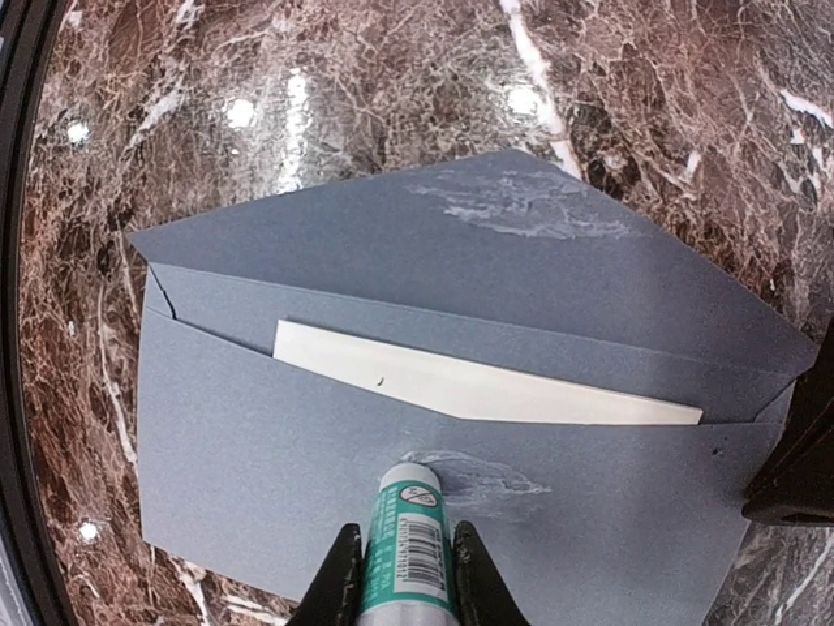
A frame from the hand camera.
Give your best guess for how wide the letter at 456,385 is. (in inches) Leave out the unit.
0.6
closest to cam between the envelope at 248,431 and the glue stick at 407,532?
glue stick
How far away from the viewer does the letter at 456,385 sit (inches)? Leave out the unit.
4.8
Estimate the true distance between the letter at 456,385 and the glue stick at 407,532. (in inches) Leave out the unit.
1.8
